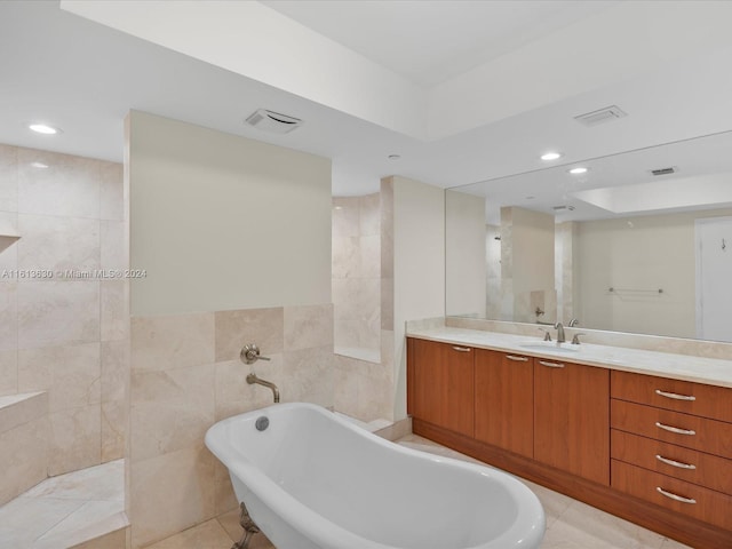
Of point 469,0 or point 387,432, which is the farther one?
point 387,432

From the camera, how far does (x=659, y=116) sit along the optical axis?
6.74 ft

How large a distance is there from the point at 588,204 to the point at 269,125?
2.43 m

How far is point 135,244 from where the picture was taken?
2.03 m

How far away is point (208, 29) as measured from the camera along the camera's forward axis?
63.1 inches

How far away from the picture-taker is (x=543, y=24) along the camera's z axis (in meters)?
1.84

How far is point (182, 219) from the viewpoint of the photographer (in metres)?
2.19

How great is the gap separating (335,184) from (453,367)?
2051mm

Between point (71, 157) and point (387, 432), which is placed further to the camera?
point (387, 432)

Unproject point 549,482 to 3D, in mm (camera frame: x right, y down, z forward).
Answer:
(1213, 1372, 2549)

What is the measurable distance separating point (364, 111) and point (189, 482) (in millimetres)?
2273

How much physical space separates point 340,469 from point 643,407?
1.70 m

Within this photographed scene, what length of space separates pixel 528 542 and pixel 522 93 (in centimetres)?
197

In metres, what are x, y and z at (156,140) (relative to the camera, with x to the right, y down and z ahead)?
(-1.14, -0.73, 2.10)

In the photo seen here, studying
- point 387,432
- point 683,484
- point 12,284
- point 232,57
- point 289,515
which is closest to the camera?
point 289,515

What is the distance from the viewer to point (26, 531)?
6.42 feet

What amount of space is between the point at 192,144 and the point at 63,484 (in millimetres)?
2270

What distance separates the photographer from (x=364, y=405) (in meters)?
3.67

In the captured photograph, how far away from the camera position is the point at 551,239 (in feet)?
10.5

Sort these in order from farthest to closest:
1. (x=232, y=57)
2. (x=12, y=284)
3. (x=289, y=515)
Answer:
(x=12, y=284) → (x=232, y=57) → (x=289, y=515)

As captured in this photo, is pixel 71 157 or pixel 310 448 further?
pixel 71 157

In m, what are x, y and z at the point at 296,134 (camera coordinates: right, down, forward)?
(-0.43, -0.86, 2.38)

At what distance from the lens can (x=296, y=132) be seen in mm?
2340
